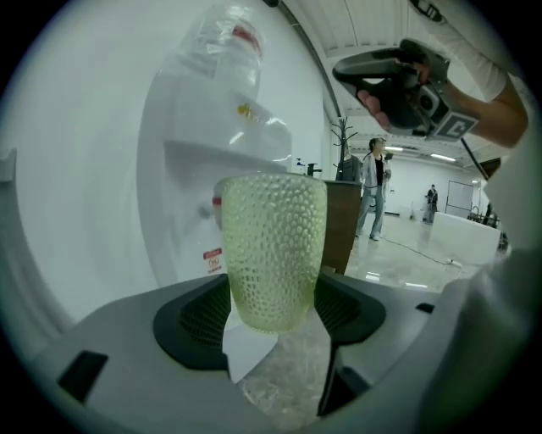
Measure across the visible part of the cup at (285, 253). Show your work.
Physical span ≈ 5.7 cm
Edges: (224, 253), (322, 253)
Span in pixels = 322 − 224 = 98 px
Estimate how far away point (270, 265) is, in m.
0.064
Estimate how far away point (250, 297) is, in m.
0.070
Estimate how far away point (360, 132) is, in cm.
331.5
